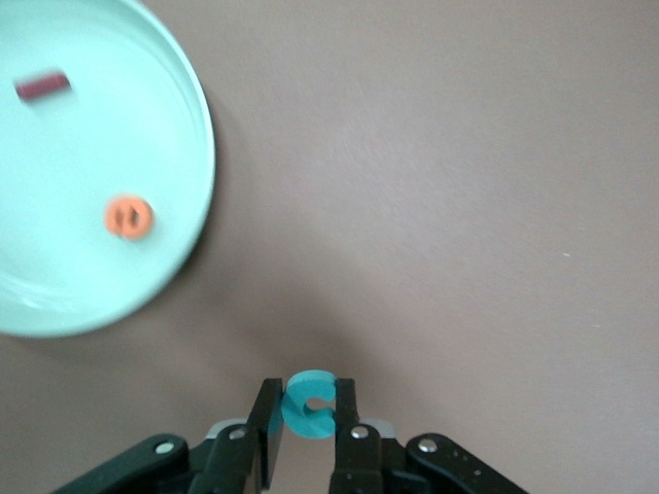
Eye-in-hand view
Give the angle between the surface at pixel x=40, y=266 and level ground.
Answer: Approximately 9°
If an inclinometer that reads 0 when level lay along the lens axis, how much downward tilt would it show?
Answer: Approximately 88°
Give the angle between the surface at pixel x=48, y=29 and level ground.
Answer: Approximately 16°
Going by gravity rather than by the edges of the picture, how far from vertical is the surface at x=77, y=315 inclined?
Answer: Approximately 46°
